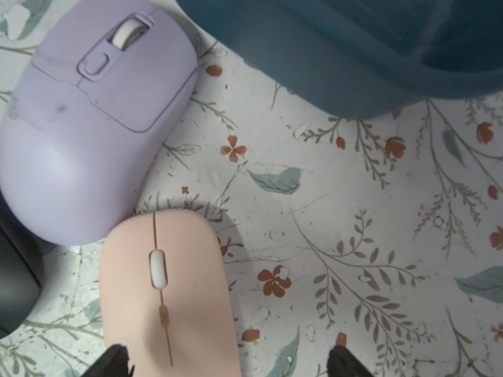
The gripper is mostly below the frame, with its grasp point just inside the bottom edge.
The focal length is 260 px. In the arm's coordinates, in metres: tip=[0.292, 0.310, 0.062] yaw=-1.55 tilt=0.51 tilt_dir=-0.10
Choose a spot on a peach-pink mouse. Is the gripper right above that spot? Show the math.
Peach-pink mouse: at (172, 316)
Going straight down, the gripper lands at: (225, 330)
Error right in the picture ≈ -0.024 m
Error up in the picture ≈ 0.007 m
Picture right, in the arm's axes = (cos(yaw), sin(yaw)) = (cos(-1.55), sin(-1.55)) = (0.021, -1.000)
Picture up, in the arm's axes = (-sin(yaw), cos(yaw)) = (1.000, 0.021)
Move = error right · picture right + error up · picture up = -0.024 · (0.021, -1.000) + 0.007 · (1.000, 0.021) = (0.006, 0.024) m
Target = tip + move = (0.292, 0.310) + (0.006, 0.024) = (0.298, 0.334) m
Length of the move = √(0.006² + 0.024²) = 0.025 m
Lined up (within 0.02 m)? 0.025 ≥ 0.02, so no
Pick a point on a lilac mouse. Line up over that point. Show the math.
Lilac mouse: at (98, 144)
Going straight down, the gripper lands at: (225, 330)
Error right in the picture ≈ -0.049 m
Error up in the picture ≈ 0.075 m
Picture right, in the arm's axes = (cos(yaw), sin(yaw)) = (cos(-1.55), sin(-1.55)) = (0.021, -1.000)
Picture up, in the arm's axes = (-sin(yaw), cos(yaw)) = (1.000, 0.021)
Move = error right · picture right + error up · picture up = -0.049 · (0.021, -1.000) + 0.075 · (1.000, 0.021) = (0.074, 0.051) m
Target = tip + move = (0.292, 0.310) + (0.074, 0.051) = (0.366, 0.361) m
Length of the move = √(0.074² + 0.051²) = 0.090 m
Lined up already (within 0.02 m)? 0.090 ≥ 0.02, so no
